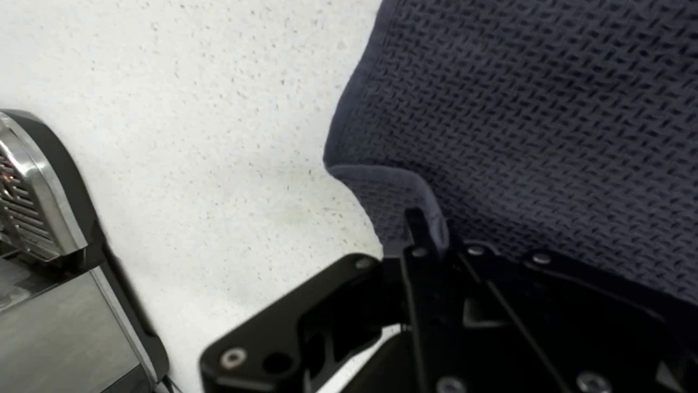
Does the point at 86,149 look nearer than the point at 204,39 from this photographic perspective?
No

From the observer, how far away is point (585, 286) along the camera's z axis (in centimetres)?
10.9

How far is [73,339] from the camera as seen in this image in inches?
15.74

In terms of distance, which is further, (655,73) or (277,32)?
(277,32)

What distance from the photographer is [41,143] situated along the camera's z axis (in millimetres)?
364

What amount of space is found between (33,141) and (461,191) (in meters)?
0.386

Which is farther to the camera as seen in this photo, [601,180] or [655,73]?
[601,180]

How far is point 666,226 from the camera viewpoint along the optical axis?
140mm

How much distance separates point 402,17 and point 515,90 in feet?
0.169

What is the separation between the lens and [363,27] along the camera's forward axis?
0.168m

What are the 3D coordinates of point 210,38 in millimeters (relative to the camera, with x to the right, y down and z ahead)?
(-78, -84, 217)

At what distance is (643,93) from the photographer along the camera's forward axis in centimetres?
12.7

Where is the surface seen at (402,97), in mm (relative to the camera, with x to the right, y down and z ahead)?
(21, -40, 168)

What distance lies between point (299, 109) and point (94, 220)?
324mm

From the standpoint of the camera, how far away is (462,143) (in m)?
0.164

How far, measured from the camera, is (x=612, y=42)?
125 millimetres

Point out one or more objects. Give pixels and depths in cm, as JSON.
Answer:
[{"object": "dark towel", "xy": [545, 125], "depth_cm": 14.6}]

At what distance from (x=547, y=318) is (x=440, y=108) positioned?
0.321 ft
